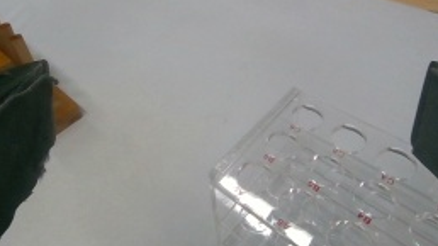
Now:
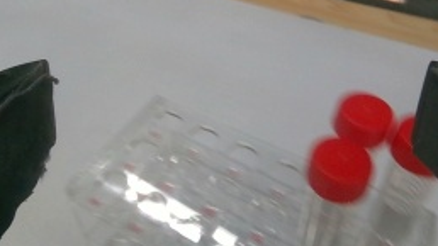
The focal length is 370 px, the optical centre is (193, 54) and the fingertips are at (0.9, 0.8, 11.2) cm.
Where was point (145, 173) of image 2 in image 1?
[283, 166]
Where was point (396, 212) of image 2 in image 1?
out of view
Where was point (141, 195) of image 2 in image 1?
[282, 189]
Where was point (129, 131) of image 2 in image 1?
[267, 122]
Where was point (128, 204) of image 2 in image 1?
[269, 196]
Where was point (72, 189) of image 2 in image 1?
[214, 175]
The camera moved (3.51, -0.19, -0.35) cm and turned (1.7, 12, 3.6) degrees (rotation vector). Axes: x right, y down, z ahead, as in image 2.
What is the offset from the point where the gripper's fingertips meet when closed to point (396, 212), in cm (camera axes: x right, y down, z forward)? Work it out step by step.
Same point in image 1: out of view, so can't triangulate
Depth by eye: about 14.9 cm
Right of the camera: about 8.3 cm
Down from the camera: about 6.5 cm
Offset = (right, down, depth) - fingertips = (8.3, 6.5, 14.9) - (0.9, 0.8, 11.2) = (7.4, 5.7, 3.7) cm
Would the fingertips close on that exact spot? no
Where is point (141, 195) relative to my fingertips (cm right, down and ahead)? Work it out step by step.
Same point in image 1: (282, 189)
Lens distortion: small
With the camera's turn undone = (282, 189) rotated by (-1.7, -12, -3.6) degrees = (212, 194)
Disparity in x = 212 - 141 = 71 px
Pixels from centre = 212 - 193 = 19 px
Depth = (focal length * move right - pixels from centre * move ahead) / disparity = (370 * 3.51 - 19 * (-0.35)) / 71 = (1298.7 - (-6.65)) / 71 = 1305.35 / 71 = 18.4 cm
Right of the camera = (x - centre x) * depth / focal length = (141 - 193) * 18.4 / 370 = -2.6 cm
Down from the camera = (y - centre y) * depth / focal length = (195 - 54) * 18.4 / 370 = 7.0 cm
Offset = (right, down, depth) - fingertips = (-2.6, 7.0, 18.4) - (0.9, 0.8, 11.2) = (-3.5, 6.2, 7.2) cm
Would the fingertips close on that exact spot? no
